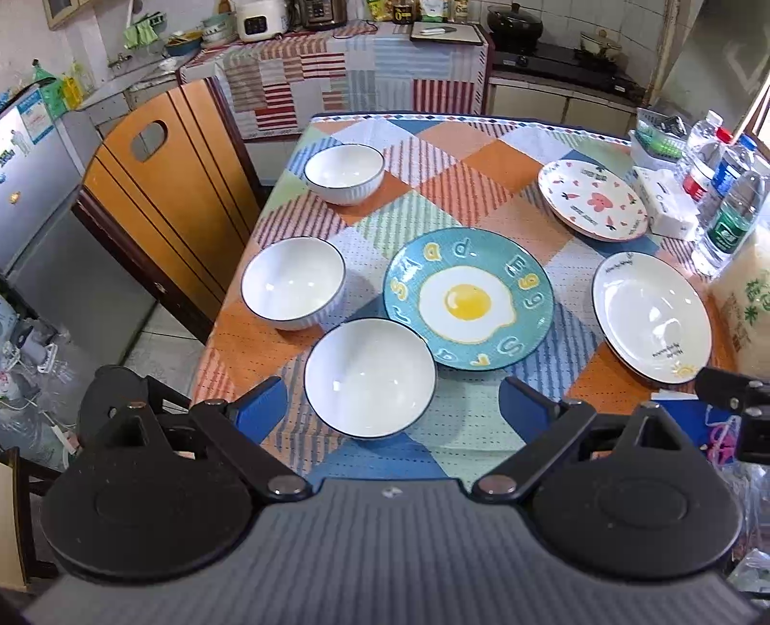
answer left or right: which way must the white plate at (653, 319) move to be horizontally centred in the image? Return JSON.
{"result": "left"}
Hey, quick question: would the small white bowl at (292, 283) be narrow enough for the gripper if the fingers open to 2.8 in? Return JSON.
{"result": false}
In the photo, is the small white bowl at (292, 283) further right or further left than the white plate at (653, 319)? Return JSON.
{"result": "left"}
Direction in the image for moving the white ribbed bowl at (343, 174) to the small white bowl at (292, 283)? Answer up or down. Return JSON.
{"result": "down"}
Pick the small white bowl at (292, 283) as your reference: is the egg plate at (469, 289) to the left or to the right in the frame? Return JSON.
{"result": "right"}
On the screen, which way vertically is the white ribbed bowl at (343, 174) from the egg plate at (469, 289)? Up or down? Return JSON.
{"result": "up"}
